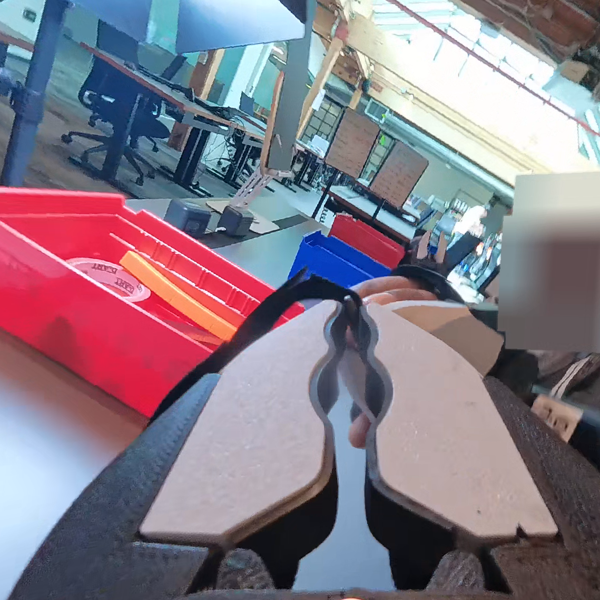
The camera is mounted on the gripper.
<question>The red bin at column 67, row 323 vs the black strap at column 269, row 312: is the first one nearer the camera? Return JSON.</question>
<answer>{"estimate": false}</answer>
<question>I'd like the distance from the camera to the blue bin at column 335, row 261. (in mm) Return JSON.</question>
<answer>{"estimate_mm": 893}</answer>
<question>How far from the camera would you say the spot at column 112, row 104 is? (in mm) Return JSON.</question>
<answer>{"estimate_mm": 3417}</answer>
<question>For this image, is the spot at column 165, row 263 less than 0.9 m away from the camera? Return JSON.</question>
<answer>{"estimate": true}</answer>
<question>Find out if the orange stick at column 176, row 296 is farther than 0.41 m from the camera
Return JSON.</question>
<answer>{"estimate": true}</answer>
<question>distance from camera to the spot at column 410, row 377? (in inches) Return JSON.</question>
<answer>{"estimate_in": 3.6}</answer>
